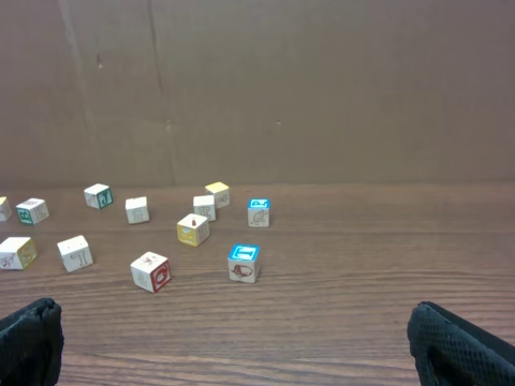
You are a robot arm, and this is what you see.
Input: Quick check: width of the wooden cube seen at [150, 268]?
A) 4.2 centimeters
B) 8.2 centimeters
C) 2.1 centimeters
D) 1.1 centimeters
Output: A
Input: Compare the depth of the green-faced cube seen at [98, 193] and the bee cube seen at [14, 252]. Which is farther?
A) the bee cube
B) the green-faced cube
Output: B
Input: What's the distance between the bee cube seen at [14, 252] and the wooden cube seen at [150, 268]?
A) 12.0 centimeters
B) 18.4 centimeters
C) 7.8 centimeters
Output: B
